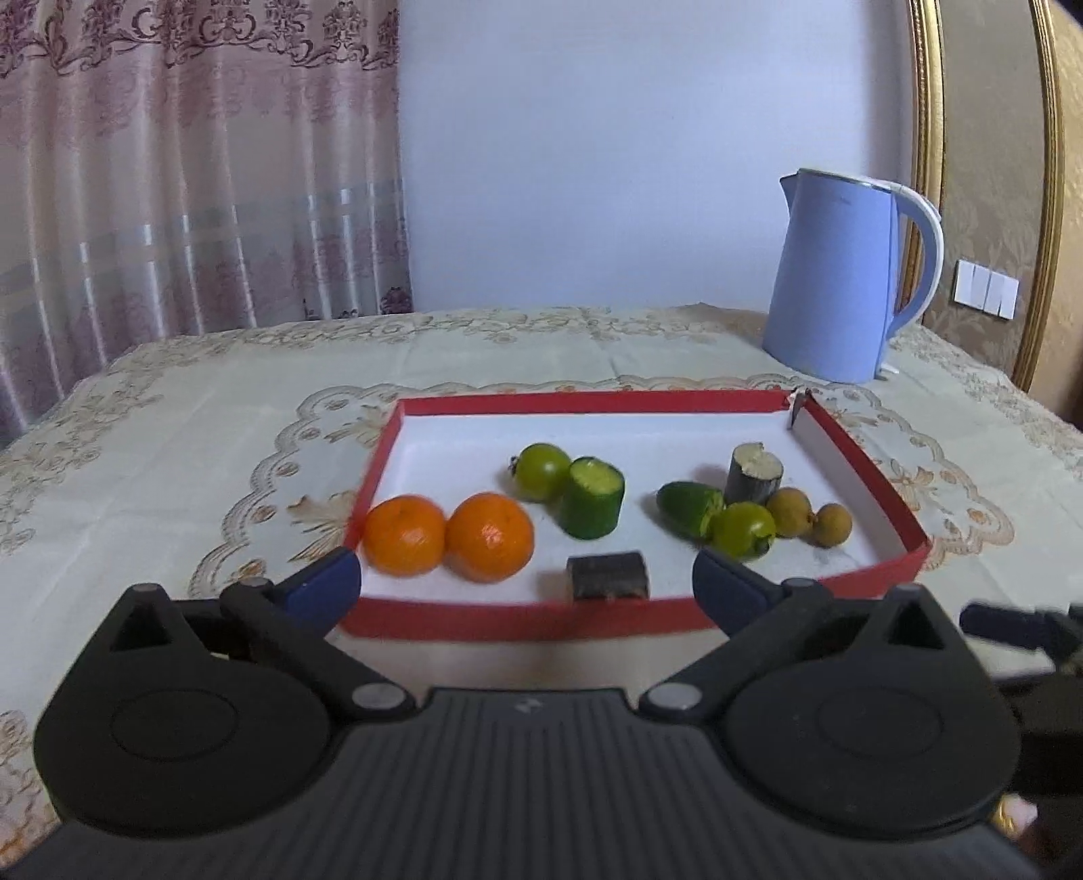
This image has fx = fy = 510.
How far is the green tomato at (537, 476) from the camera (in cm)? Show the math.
Actual size ≈ 3.5 cm
Opposite edges: (532, 501), (545, 443)
Apparent size = √((545 - 532)² + (501 - 443)²) = 59 px
Depth = focal length × actual size / apparent size = 510 × 3.5 / 59 = 30.3 cm
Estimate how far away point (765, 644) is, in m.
0.070
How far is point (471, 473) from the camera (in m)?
0.332
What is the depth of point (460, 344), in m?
0.540
